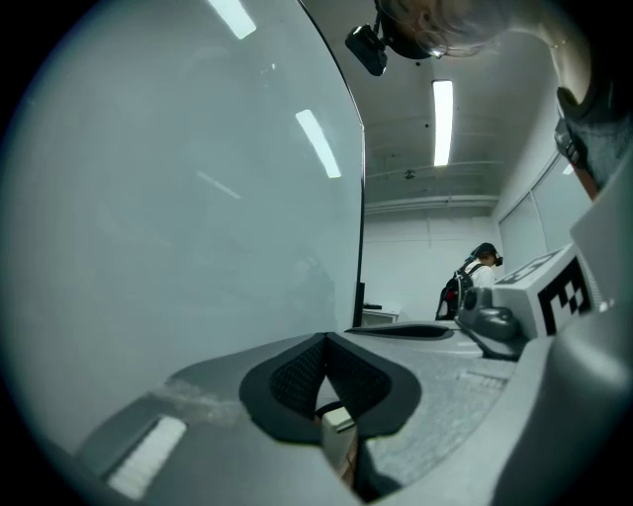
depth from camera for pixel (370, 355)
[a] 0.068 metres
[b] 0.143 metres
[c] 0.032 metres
a
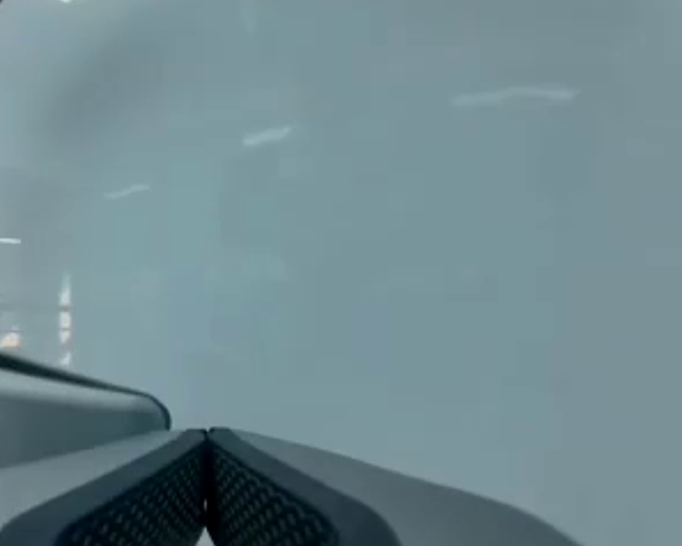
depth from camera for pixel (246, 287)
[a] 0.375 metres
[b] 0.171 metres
b
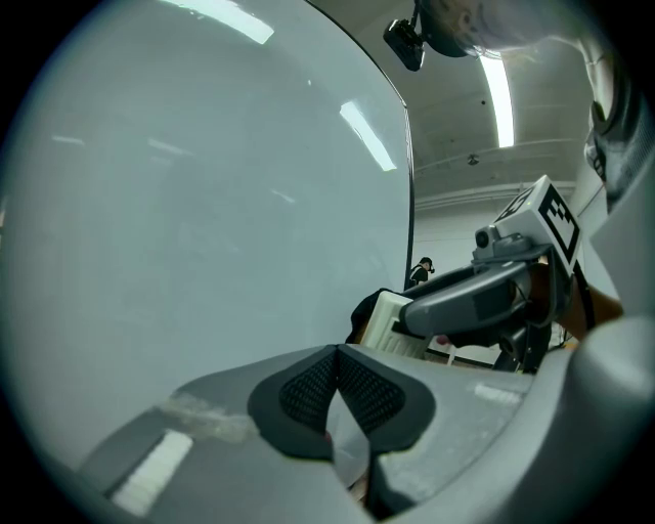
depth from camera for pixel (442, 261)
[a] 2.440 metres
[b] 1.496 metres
a
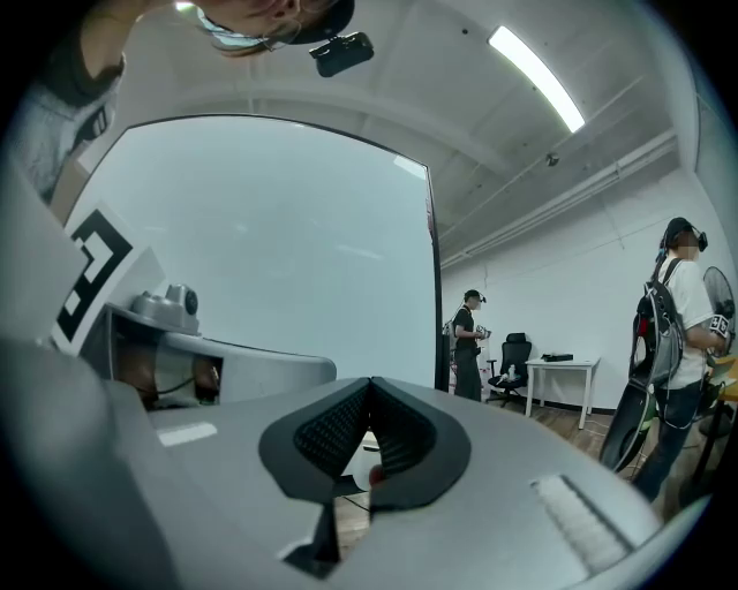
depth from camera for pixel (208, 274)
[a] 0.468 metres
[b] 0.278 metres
b
